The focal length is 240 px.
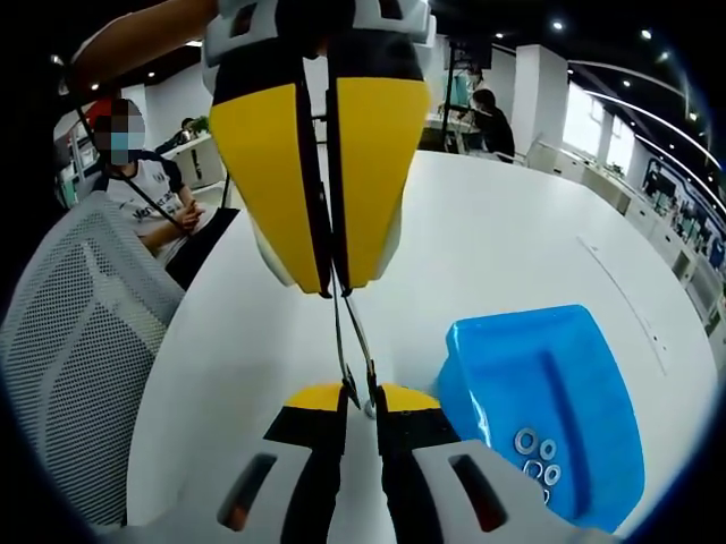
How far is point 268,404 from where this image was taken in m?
0.132

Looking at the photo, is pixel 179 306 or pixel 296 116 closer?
pixel 296 116

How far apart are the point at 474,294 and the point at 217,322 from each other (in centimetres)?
23.4

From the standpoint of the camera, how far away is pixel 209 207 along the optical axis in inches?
30.48

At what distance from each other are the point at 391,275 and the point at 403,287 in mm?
18

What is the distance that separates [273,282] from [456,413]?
18.7 cm

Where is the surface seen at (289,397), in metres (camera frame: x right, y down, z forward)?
(-0.049, 0.078, 0.137)

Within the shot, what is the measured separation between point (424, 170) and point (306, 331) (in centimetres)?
44.1

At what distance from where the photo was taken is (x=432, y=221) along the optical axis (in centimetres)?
30.5

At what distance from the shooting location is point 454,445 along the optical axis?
0.056 m

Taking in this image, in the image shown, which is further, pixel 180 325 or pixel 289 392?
pixel 180 325

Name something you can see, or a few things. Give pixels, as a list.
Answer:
- tweezers (338,331)

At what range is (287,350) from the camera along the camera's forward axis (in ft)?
0.537

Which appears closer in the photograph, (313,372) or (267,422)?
(267,422)

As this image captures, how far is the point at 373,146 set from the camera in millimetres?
43

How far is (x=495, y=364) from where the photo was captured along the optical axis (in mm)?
146

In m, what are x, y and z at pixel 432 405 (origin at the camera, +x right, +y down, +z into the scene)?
(0.026, 0.050, 0.082)

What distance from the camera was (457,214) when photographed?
323 millimetres
